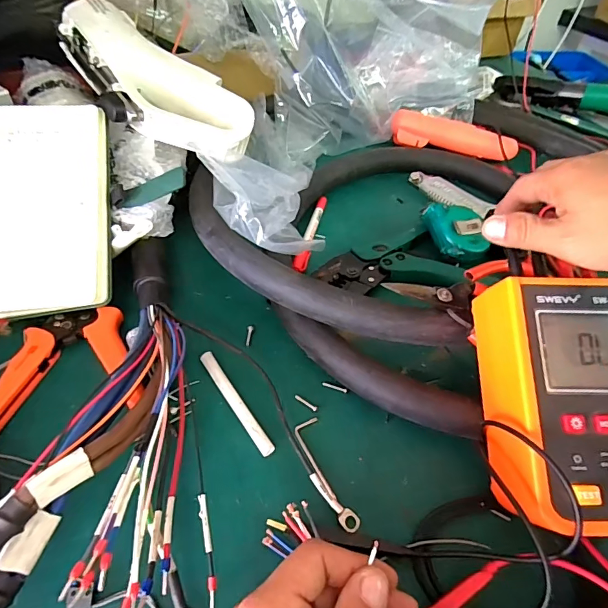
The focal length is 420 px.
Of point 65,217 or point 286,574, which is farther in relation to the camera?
point 65,217

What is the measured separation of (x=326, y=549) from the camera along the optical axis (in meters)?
0.212

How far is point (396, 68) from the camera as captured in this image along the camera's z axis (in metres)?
0.567

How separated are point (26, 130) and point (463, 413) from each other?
0.467 metres

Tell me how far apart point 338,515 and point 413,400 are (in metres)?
0.100

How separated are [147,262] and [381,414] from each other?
0.258 meters

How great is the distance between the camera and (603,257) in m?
0.253

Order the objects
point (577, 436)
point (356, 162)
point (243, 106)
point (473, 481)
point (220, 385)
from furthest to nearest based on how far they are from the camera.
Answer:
point (356, 162), point (243, 106), point (220, 385), point (473, 481), point (577, 436)

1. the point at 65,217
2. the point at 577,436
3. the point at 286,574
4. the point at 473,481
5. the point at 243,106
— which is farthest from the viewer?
the point at 243,106

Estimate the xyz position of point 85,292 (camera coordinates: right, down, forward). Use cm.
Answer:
(-19.2, -1.0, 36.5)

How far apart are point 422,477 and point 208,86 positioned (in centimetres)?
43.9

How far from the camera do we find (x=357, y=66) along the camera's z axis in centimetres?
56.0

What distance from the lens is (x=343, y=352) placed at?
344 mm

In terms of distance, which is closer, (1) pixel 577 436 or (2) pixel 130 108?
(1) pixel 577 436

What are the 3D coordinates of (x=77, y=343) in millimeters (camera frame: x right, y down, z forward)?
(-201, 35, 370)

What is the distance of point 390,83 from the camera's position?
22.25 inches

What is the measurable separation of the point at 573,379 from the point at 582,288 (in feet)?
0.205

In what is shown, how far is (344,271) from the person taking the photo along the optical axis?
430mm

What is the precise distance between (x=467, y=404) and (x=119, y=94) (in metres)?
0.432

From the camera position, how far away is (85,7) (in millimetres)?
441

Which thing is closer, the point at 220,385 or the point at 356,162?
the point at 220,385

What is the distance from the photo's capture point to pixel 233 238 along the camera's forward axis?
1.246ft

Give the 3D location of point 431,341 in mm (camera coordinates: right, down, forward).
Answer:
(106, 31, 346)
